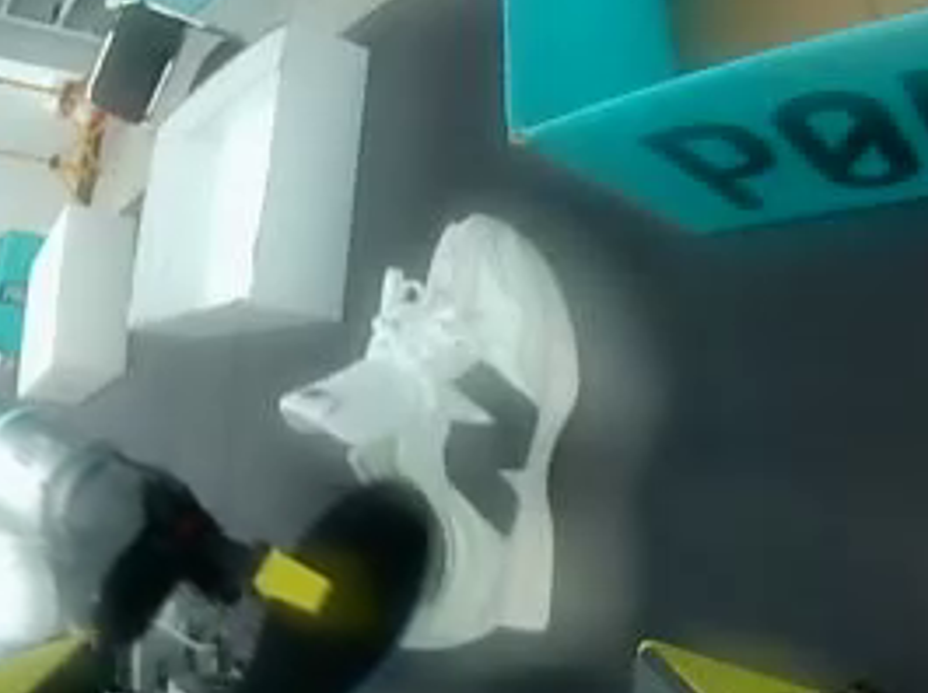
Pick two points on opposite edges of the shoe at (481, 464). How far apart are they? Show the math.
Actual size ~ 23.8 cm
Opposite edges: (385, 280), (552, 600)
Apparent size = sqrt((552 - 385)**2 + (600 - 280)**2) = 361 px
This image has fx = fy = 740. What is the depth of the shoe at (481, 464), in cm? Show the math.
Distance from the camera = focal length * actual size / apparent size = 740 * 23.8 / 361 = 48.8 cm
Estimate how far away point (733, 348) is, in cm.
37.7
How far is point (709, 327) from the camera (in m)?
0.391
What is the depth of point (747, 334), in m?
0.370
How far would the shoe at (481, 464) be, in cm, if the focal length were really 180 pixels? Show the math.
Distance from the camera = focal length * actual size / apparent size = 180 * 23.8 / 361 = 11.9 cm
